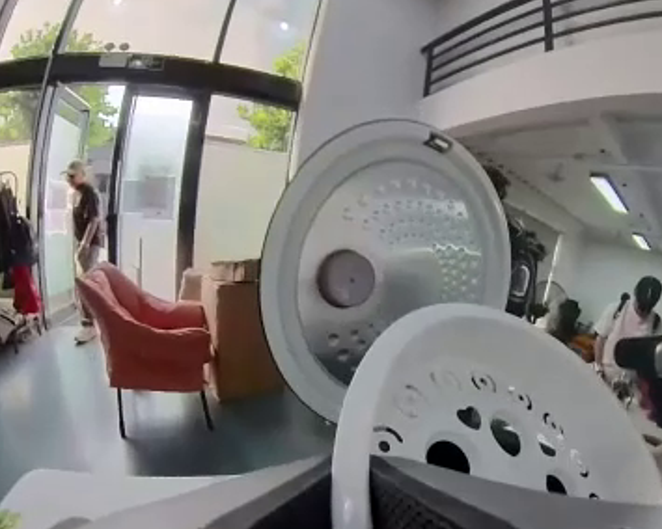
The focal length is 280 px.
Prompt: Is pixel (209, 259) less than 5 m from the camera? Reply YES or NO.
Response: YES.

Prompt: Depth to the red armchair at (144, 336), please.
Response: Roughly 1.19 m.

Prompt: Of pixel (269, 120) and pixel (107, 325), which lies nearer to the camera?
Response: Pixel (107, 325).

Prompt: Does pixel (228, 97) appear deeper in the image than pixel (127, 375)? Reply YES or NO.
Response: YES.

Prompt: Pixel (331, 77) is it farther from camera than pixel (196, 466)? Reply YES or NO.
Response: YES.

